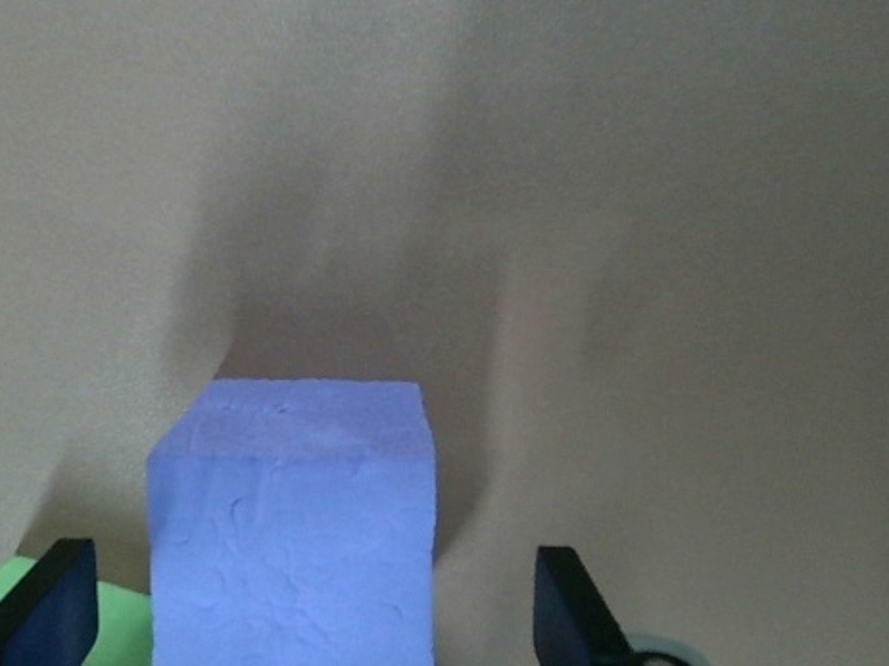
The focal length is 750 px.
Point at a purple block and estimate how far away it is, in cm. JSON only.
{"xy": [290, 486], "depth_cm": 14.8}
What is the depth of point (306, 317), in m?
0.203
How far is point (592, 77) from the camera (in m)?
0.193
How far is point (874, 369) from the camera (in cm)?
20.1
